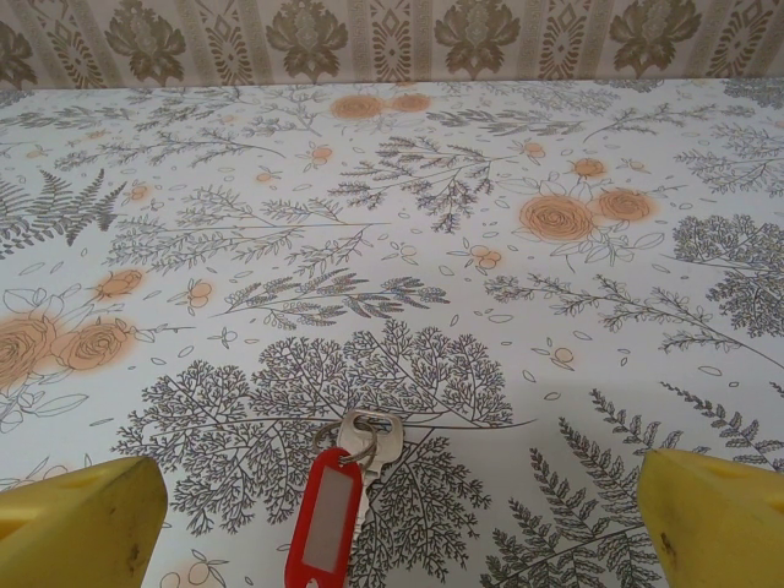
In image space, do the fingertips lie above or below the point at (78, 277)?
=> In the shot, the fingertips are below the point at (78, 277).
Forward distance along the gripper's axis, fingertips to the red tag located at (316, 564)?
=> 1 inch or so.
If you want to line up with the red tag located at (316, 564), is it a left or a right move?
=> Confirmed: left.
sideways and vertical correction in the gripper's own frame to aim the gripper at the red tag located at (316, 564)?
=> Go 1.0 inches to the left and 2.5 inches down.
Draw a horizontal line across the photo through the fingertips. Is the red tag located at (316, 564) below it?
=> Yes.
